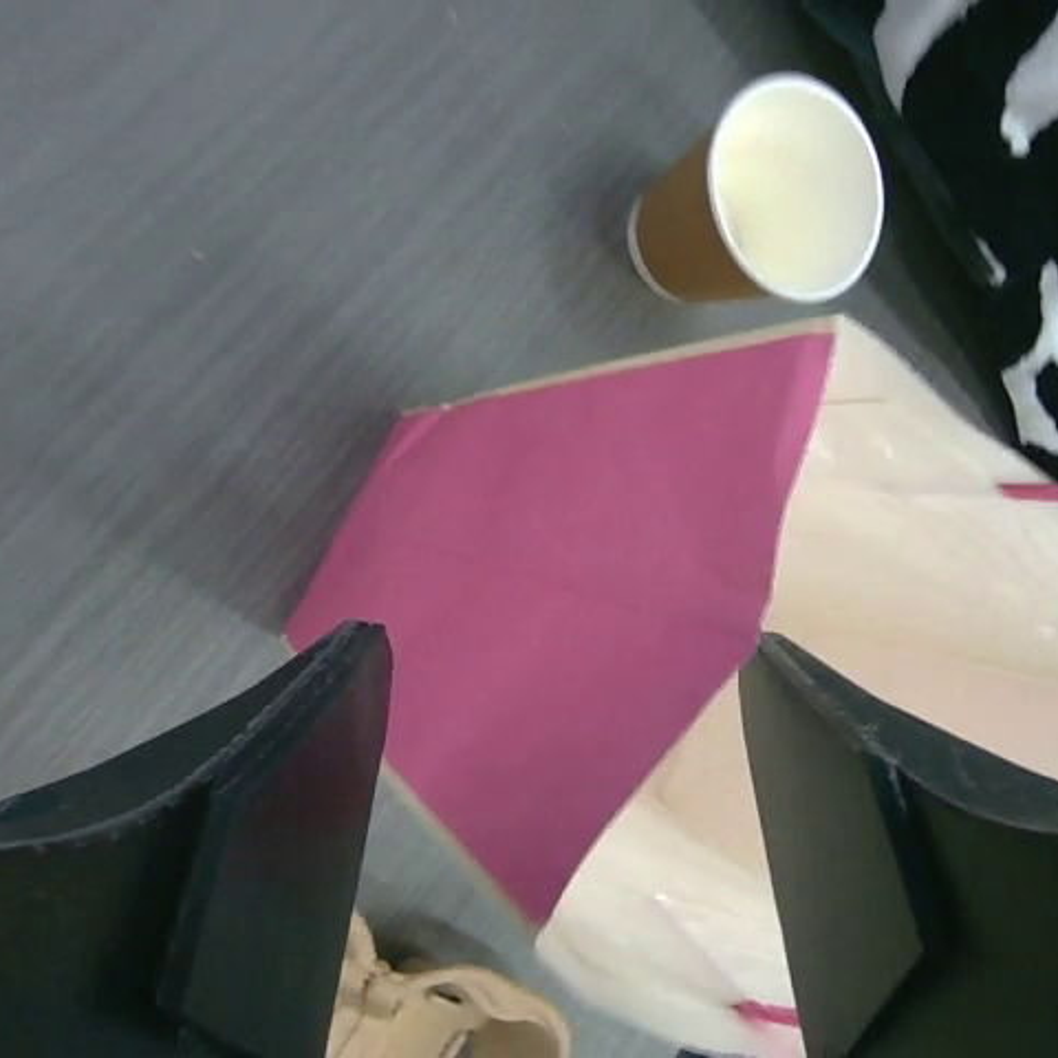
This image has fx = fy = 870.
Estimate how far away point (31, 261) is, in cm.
31.6
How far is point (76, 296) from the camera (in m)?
0.323
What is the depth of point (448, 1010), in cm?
40.4
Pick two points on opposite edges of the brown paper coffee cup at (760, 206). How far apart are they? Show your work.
Actual span ≈ 8.5 cm
Edges: (697, 146), (846, 288)
Span in the image = √((846 − 697)² + (288 − 146)²) = 206 px
